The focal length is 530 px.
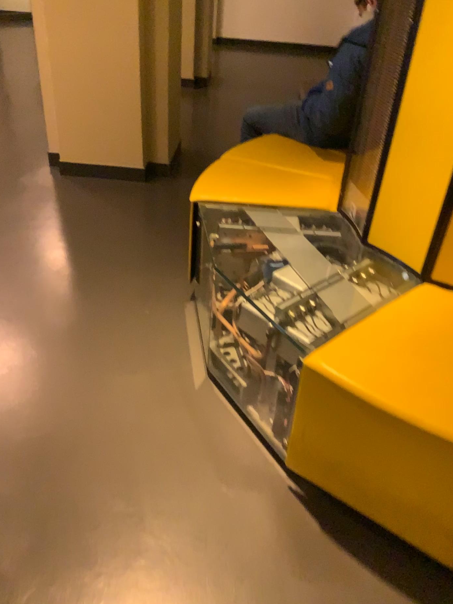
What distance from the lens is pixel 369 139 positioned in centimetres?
184

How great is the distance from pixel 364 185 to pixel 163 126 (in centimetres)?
178

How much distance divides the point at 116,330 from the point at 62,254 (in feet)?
2.32

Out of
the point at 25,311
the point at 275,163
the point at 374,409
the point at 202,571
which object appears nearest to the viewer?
the point at 374,409

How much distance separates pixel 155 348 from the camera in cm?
210

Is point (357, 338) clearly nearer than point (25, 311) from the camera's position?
Yes

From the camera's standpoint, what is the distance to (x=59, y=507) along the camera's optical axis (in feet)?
4.88

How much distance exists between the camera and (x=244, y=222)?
203cm

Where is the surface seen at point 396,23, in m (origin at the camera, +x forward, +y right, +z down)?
(1.65, 0.54, -0.88)

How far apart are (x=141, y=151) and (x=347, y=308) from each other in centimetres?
218

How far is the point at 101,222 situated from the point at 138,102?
0.80 m

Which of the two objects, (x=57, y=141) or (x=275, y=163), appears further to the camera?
(x=57, y=141)

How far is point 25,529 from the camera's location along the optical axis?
143 cm

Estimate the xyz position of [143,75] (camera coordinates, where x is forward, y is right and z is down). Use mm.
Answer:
(3079, -489, -1334)

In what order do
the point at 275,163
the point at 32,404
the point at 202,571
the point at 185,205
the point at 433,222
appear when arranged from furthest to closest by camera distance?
the point at 185,205, the point at 275,163, the point at 32,404, the point at 433,222, the point at 202,571

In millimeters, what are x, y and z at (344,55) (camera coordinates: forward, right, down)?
(2308, 523, -1088)

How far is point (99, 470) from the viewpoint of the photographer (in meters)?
1.60

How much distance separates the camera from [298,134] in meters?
2.68

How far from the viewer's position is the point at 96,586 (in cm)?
132

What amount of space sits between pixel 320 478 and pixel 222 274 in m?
0.79

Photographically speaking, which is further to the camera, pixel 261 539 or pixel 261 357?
pixel 261 357

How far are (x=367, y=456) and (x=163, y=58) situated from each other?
264 centimetres

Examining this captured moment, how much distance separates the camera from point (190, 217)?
7.34ft
